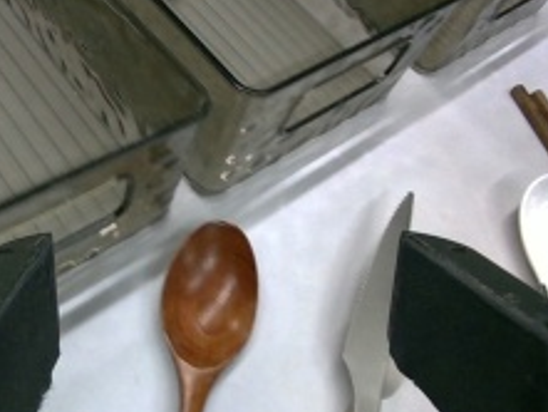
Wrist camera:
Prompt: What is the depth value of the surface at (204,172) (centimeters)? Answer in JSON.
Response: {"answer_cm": 25.2}

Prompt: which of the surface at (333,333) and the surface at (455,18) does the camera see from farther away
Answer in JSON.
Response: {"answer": "surface at (455,18)"}

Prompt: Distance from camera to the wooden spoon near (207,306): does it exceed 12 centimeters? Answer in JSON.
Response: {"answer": true}

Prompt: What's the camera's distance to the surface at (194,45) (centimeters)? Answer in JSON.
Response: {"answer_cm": 20.8}

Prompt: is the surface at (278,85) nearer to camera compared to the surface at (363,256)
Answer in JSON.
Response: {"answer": true}

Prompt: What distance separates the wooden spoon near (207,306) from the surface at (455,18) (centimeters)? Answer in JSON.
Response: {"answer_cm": 23.0}

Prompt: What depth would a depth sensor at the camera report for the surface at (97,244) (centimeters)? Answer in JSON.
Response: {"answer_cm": 21.7}

